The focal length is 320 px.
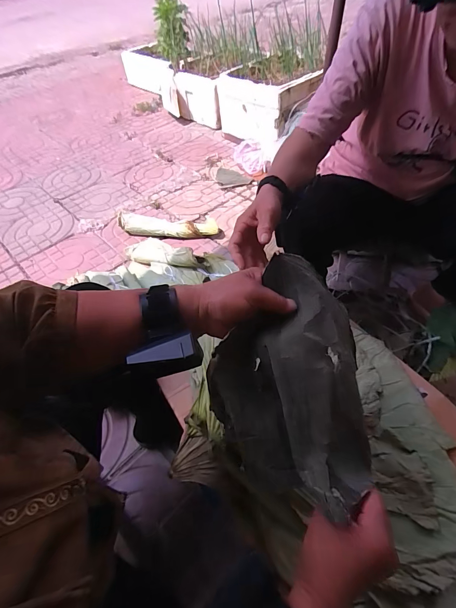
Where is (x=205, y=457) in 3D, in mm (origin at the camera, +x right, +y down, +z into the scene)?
(-34, 230, 480)

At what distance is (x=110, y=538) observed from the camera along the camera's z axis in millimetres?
382

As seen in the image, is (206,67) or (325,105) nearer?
(325,105)

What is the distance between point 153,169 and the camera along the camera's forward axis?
1625 mm

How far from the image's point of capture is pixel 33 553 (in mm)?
197

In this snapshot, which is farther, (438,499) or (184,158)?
(184,158)

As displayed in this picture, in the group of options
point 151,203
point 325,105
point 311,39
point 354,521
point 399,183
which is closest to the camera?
point 354,521

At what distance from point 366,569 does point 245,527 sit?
0.677 feet

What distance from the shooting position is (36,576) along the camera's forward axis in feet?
0.635

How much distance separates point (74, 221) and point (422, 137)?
1.282m

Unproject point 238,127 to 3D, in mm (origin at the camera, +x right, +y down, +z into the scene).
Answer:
(55, -956, 1731)

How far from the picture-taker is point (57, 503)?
222 millimetres

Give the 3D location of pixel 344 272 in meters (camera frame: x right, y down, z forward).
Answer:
(0.379, -0.104, 1.045)

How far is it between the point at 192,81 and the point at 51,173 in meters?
0.887

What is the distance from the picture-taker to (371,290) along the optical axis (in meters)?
0.992

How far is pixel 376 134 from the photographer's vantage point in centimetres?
70.1

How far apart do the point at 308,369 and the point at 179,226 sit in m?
1.042

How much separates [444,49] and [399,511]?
763 mm

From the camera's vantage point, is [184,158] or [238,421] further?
[184,158]

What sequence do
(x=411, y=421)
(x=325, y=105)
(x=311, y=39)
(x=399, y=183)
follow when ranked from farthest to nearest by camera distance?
(x=311, y=39)
(x=399, y=183)
(x=325, y=105)
(x=411, y=421)

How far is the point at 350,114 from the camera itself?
24.66 inches

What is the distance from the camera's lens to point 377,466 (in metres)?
0.454

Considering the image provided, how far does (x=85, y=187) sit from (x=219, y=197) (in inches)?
26.51
